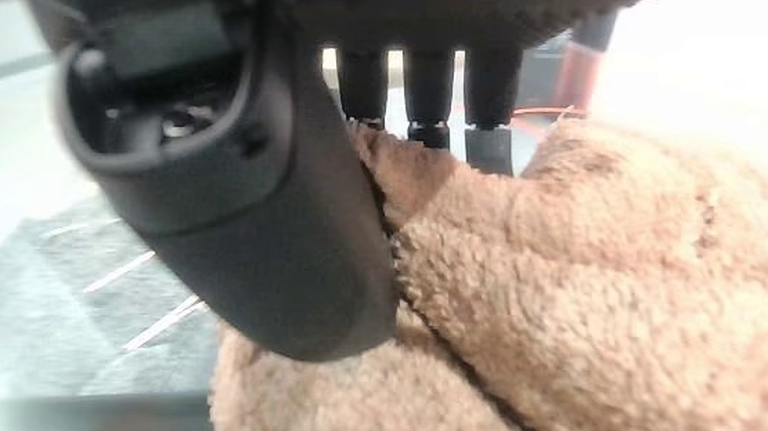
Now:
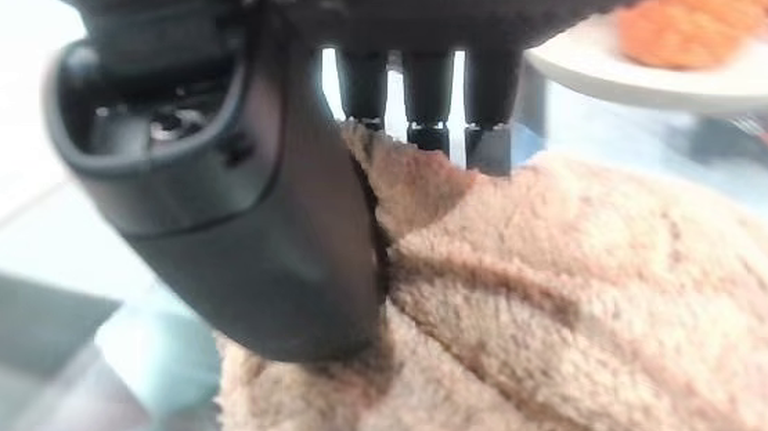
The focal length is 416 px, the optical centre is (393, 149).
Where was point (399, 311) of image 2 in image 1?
moved
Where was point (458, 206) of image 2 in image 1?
moved
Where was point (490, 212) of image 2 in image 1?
moved
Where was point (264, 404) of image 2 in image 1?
moved
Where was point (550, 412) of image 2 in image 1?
moved
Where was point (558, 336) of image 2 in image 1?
moved
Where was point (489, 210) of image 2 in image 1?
moved
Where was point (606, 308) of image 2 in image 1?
moved
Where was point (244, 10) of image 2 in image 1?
on the gripper
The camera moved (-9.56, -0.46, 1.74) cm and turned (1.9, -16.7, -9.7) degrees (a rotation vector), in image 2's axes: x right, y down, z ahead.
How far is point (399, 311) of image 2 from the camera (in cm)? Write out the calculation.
Match in image 1: it moved, so can't triangulate
Estimated depth ≈ 7.9 cm
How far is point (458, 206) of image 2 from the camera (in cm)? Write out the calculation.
Match in image 1: it moved, so can't triangulate
Estimated depth ≈ 7.9 cm
